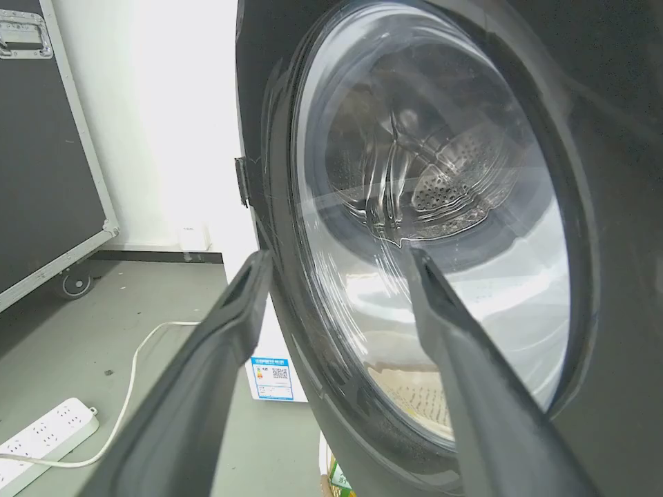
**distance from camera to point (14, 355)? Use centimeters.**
about 86.5 cm

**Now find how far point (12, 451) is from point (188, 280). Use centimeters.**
about 59.2 cm

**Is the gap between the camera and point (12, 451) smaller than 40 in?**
yes

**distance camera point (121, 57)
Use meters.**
about 0.902 m

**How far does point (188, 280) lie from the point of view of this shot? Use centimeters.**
about 112.0 cm

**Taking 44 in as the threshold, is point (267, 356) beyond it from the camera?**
no

